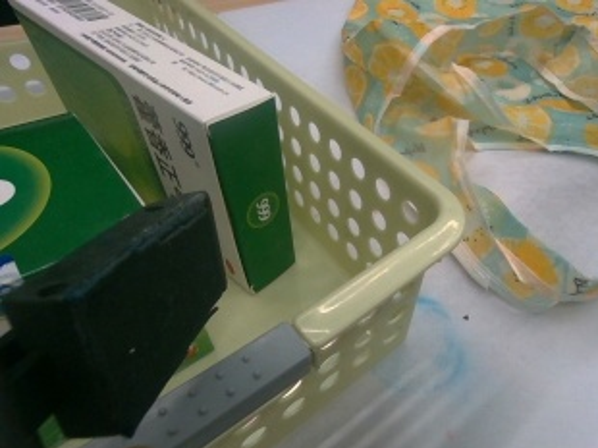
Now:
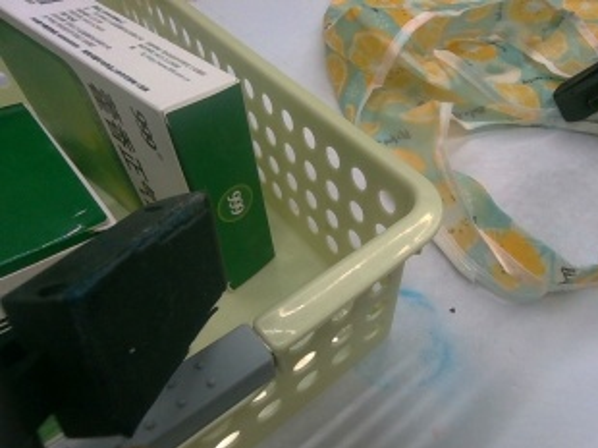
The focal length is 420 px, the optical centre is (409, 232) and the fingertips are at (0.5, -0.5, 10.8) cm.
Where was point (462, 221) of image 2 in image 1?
[477, 230]
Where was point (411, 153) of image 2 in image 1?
[427, 166]
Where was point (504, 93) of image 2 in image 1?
[513, 113]
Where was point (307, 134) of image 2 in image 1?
[333, 145]
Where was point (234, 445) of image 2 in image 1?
[259, 440]
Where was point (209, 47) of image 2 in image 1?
[239, 61]
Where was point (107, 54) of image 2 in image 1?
[152, 69]
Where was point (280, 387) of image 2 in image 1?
[306, 385]
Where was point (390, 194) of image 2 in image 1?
[413, 203]
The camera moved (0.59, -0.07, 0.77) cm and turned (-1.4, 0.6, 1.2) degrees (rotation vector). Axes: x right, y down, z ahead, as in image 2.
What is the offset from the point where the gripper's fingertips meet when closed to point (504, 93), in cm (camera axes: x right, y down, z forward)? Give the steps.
Match in image 1: (513, 113)
Lens distortion: small
Corrected for the turn = (513, 113) rotated by (1.4, -0.6, -1.2) degrees = (506, 100)
Parallax in y = 100 - 93 = 7 px, too small to triangulate
Estimated depth ~ 31.3 cm
Right of the camera = (x - centre x) * depth / focal length = (504 - 409) * 31.3 / 420 = 7.1 cm
Down from the camera = (y - centre y) * depth / focal length = (93 - 232) * 31.3 / 420 = -10.4 cm
Offset = (right, down, depth) - fingertips = (7.1, -10.4, 31.3) - (0.5, -0.5, 10.8) = (6.6, -9.9, 20.5) cm
Between the fingers? no
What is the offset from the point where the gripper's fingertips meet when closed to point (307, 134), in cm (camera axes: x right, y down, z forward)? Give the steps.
Match in image 1: (333, 145)
Lens distortion: small
Corrected for the turn = (333, 145) rotated by (1.4, -0.6, -1.2) degrees = (326, 136)
Parallax in x = 326 - 307 = 19 px
Pixels from centre = 326 - 409 = -83 px
Depth = (focal length * move right - pixels from centre * move ahead) / parallax = (420 * 0.59 - (-83) * 0.77) / 19 = (247.8 - (-63.91)) / 19 = 311.71 / 19 = 16.4 cm
Right of the camera = (x - centre x) * depth / focal length = (307 - 409) * 16.4 / 420 = -4.0 cm
Down from the camera = (y - centre y) * depth / focal length = (134 - 232) * 16.4 / 420 = -3.8 cm
Offset = (right, down, depth) - fingertips = (-4.0, -3.8, 16.4) - (0.5, -0.5, 10.8) = (-4.5, -3.3, 5.6) cm
Between the fingers? no
